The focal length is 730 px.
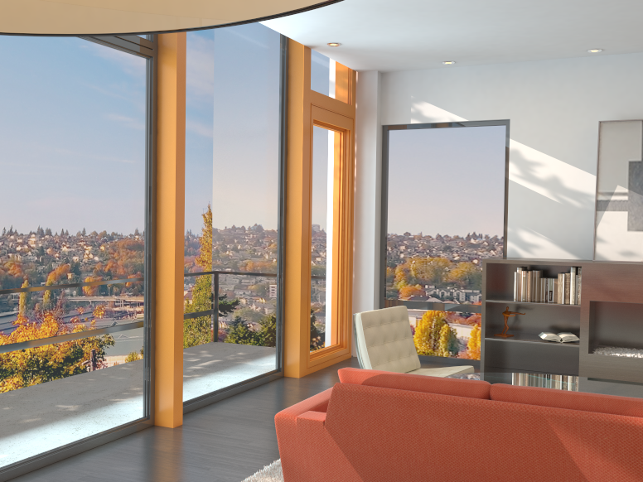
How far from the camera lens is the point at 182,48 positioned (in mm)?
5224

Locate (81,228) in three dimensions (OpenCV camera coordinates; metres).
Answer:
(-1.51, -0.08, 4.64)

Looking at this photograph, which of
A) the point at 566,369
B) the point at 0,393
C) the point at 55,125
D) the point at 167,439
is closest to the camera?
the point at 0,393

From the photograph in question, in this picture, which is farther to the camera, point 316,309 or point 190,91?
point 316,309

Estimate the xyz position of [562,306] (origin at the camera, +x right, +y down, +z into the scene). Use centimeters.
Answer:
(219, 59, 667)

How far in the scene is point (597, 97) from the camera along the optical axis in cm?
716

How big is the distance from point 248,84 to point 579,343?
3.75 m

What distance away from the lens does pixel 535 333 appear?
287 inches

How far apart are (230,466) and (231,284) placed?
2.08 metres

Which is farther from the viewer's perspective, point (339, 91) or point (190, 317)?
point (339, 91)

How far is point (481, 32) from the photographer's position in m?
6.37

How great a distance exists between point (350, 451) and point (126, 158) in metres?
2.80

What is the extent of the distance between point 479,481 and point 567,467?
1.14 feet

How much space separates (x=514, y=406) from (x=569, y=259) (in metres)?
4.68

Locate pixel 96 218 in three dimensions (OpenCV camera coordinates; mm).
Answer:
(-1455, -147, 4757)

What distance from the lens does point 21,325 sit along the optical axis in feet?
13.9

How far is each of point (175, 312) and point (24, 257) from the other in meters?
1.26

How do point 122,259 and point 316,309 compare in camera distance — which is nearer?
point 122,259

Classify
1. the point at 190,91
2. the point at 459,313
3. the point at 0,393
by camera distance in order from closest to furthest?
1. the point at 0,393
2. the point at 190,91
3. the point at 459,313

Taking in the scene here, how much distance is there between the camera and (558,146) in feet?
24.0

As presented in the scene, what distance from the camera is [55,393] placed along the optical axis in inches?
176

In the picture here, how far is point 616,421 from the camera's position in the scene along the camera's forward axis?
2.59 meters

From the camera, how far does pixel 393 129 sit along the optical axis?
812cm
